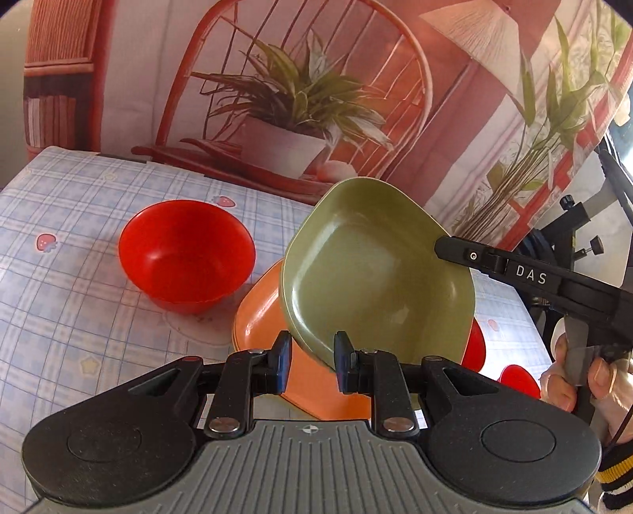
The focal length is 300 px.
camera depth of the red bowl near (185, 253):
277 mm
range to the green plate near (376, 273):
200 mm
the spot at pixel (263, 15) distance to camera:
294 mm
closer to viewer the printed backdrop near (296, 98) vs the checked tablecloth near (59, 237):
the checked tablecloth
3D distance between the red bowl near (185, 253) and the green plate near (376, 273):
188 mm
